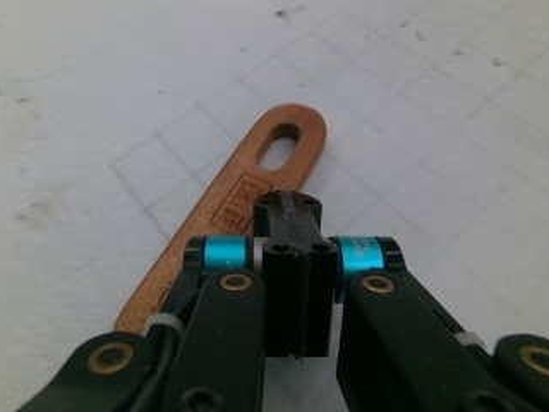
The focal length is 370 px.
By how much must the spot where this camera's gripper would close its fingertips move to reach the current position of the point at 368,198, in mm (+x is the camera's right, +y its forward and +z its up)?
(29, 10, 10)

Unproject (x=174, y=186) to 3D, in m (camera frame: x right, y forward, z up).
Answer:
(-0.035, 0.127, 0.007)

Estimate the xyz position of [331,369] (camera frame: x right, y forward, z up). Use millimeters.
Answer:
(15, 99, -43)

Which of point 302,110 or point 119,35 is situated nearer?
point 302,110

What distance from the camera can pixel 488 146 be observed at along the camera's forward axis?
0.132m

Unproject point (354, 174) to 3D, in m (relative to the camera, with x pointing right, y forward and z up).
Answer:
(0.027, 0.128, 0.011)

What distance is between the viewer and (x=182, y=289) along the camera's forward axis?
0.244 feet

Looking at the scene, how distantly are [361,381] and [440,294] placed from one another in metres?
0.053

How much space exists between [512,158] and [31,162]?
17.0 centimetres

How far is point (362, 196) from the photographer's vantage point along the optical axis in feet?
0.406

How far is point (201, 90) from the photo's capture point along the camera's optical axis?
14.7cm

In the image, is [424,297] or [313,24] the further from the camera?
[313,24]

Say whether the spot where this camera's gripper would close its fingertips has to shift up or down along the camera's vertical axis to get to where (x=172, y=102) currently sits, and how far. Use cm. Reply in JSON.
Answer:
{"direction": "up", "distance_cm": 4.9}

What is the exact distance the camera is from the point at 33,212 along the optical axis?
0.123 m

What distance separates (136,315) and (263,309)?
4.5 cm

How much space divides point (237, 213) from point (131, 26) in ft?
0.396

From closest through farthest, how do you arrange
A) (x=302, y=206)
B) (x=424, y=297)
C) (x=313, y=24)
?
(x=424, y=297)
(x=302, y=206)
(x=313, y=24)

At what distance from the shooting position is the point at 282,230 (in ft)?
0.270

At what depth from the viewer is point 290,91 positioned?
14.6 cm

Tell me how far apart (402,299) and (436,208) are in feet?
0.210

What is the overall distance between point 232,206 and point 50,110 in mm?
97

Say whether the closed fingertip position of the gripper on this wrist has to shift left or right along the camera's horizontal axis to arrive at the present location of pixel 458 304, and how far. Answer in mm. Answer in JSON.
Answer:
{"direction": "right", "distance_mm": 50}

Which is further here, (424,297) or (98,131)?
(98,131)

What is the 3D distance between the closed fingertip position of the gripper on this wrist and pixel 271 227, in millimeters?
30

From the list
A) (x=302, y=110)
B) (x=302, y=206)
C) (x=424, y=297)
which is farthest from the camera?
(x=302, y=110)

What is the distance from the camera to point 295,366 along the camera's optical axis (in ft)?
0.318

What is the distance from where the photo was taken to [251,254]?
0.080 m
